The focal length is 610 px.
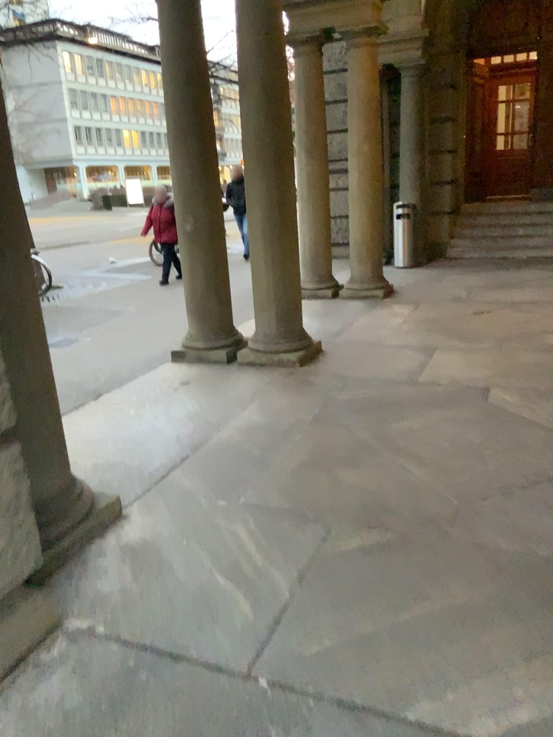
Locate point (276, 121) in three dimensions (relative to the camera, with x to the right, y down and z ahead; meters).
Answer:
(0.01, -1.84, 4.70)

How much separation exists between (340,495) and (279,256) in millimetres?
2481

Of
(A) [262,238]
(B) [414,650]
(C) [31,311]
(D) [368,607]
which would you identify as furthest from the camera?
(A) [262,238]

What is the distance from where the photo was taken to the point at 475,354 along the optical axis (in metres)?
4.89

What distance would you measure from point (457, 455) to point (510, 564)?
96cm

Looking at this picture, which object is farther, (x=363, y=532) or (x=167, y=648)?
(x=363, y=532)

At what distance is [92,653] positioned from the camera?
203 centimetres

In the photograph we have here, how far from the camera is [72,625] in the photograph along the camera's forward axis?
2168 millimetres

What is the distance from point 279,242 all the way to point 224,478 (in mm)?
2311

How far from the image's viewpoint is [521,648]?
1931 mm

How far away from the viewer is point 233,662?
1950mm

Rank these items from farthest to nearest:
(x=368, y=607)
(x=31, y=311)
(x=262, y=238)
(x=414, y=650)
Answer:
(x=262, y=238), (x=31, y=311), (x=368, y=607), (x=414, y=650)

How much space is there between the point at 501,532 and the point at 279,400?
203cm

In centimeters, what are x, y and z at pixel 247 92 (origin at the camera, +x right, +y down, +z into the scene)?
(-21, -206, 468)

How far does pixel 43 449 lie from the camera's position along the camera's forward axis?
2.60 m

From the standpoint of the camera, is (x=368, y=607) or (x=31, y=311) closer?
(x=368, y=607)

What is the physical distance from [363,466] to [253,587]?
1107 millimetres

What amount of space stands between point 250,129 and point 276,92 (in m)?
0.34

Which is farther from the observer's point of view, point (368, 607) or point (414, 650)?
point (368, 607)

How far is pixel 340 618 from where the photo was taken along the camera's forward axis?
2.10 m

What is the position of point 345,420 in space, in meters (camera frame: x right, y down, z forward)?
(0.44, 0.38, 3.85)

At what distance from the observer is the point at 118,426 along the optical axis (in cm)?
400

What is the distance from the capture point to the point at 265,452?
348 centimetres
